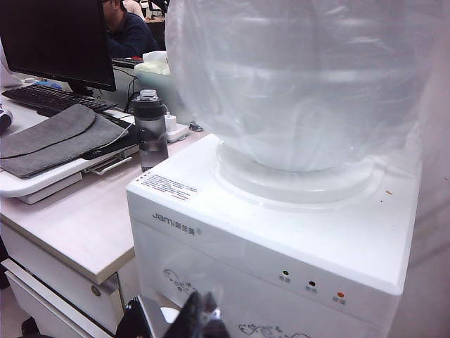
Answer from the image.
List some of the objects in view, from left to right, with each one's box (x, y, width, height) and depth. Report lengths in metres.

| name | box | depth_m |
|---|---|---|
| black computer monitor | [0, 0, 116, 93] | 0.973 |
| computer mouse | [0, 108, 13, 26] | 0.902 |
| gray felt laptop sleeve | [0, 104, 124, 74] | 0.853 |
| white drawer cabinet | [1, 224, 122, 109] | 0.598 |
| black keyboard | [2, 84, 115, 32] | 1.064 |
| white drawer cabinet | [2, 259, 110, 79] | 0.740 |
| black keyboard | [112, 58, 31, 10] | 1.327 |
| dark water bottle | [131, 89, 37, 83] | 0.735 |
| white power strip | [165, 112, 23, 31] | 1.001 |
| large plastic water jug | [166, 0, 271, 172] | 0.255 |

